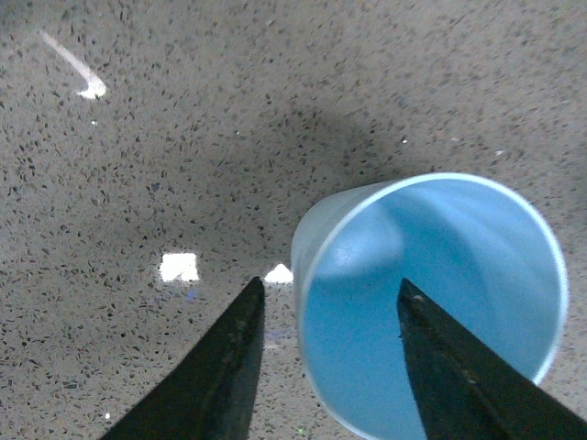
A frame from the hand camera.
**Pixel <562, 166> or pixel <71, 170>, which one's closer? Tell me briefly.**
Of pixel <71, 170> and pixel <562, 166>, the lower depth value goes to pixel <71, 170>.

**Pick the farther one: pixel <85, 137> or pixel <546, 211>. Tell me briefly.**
Of the pair pixel <85, 137> and pixel <546, 211>, the one farther out is pixel <546, 211>.

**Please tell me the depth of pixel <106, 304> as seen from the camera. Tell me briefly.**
Looking through the camera, pixel <106, 304> is about 16.6 centimeters away.

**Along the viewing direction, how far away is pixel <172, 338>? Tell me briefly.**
The range from the camera to pixel <172, 338> is 17.3 centimeters.

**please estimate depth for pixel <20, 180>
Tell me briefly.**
Pixel <20, 180> sits 15.3 centimeters from the camera.

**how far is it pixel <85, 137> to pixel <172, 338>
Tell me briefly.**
A straight line from pixel <85, 137> to pixel <172, 338> would be 9.8 centimeters long.

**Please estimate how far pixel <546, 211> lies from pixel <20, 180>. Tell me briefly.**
Measured in 3D, the distance from pixel <546, 211> to pixel <20, 180> is 25.2 centimeters.

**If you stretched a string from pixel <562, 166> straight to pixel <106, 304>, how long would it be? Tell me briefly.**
Going straight from pixel <562, 166> to pixel <106, 304> covers 23.7 centimeters.

